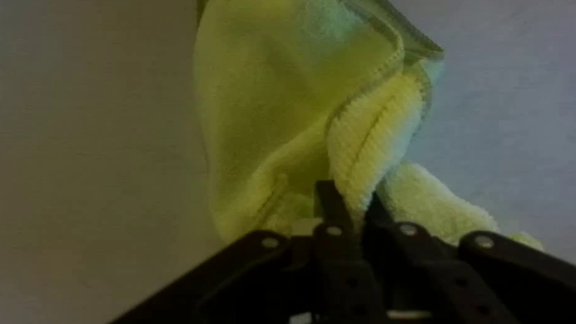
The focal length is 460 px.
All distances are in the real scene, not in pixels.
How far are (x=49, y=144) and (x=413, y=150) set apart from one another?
0.20m

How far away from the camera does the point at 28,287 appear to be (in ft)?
0.85

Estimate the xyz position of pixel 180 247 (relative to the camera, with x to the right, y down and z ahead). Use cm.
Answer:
(-6.1, 4.8, 25.7)

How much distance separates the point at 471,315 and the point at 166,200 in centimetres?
19.2

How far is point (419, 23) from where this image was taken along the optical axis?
0.780 feet

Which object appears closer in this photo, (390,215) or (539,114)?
(390,215)

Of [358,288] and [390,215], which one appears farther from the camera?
[390,215]

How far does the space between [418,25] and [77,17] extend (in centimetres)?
18.0

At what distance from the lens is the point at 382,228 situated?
13.6 cm

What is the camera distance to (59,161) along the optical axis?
24.8 cm

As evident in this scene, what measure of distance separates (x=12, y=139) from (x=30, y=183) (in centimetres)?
2.6

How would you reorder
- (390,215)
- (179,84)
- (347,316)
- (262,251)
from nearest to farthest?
(347,316)
(262,251)
(390,215)
(179,84)

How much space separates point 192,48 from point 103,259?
0.427 ft

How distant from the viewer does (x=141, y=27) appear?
0.777ft

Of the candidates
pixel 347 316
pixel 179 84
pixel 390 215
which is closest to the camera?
pixel 347 316

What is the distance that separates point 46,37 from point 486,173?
0.25 metres

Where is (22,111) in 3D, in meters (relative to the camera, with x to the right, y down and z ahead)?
(-0.146, -0.028, 0.243)

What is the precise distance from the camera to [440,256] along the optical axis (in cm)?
11.5

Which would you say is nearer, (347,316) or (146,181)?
(347,316)

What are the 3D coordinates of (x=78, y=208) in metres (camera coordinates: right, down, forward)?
(-0.119, 0.026, 0.252)

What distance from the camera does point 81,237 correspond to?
255 millimetres

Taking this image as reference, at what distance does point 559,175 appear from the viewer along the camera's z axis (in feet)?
0.83

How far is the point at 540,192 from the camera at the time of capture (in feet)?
0.83
